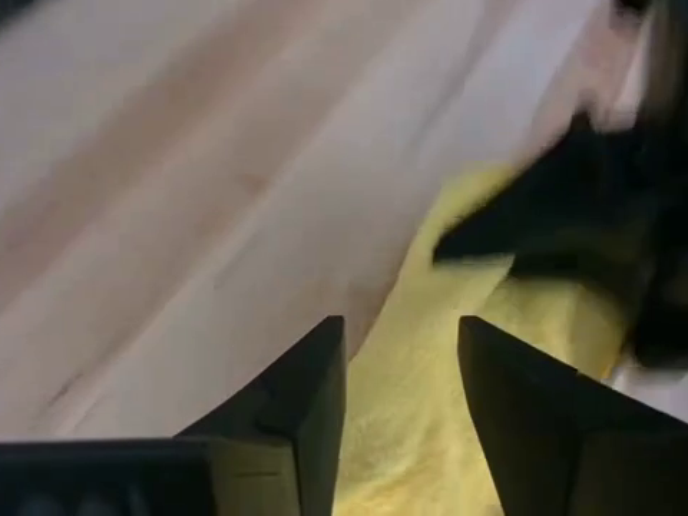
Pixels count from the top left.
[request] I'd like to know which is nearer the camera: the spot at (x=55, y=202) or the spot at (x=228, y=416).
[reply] In the comparison between the spot at (x=55, y=202) and the spot at (x=228, y=416), the closer to the camera is the spot at (x=228, y=416).
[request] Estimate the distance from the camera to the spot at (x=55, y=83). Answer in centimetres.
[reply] The distance from the camera to the spot at (x=55, y=83) is 22 centimetres.
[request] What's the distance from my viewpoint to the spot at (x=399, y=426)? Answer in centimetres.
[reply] The range from the camera to the spot at (x=399, y=426) is 21 centimetres.
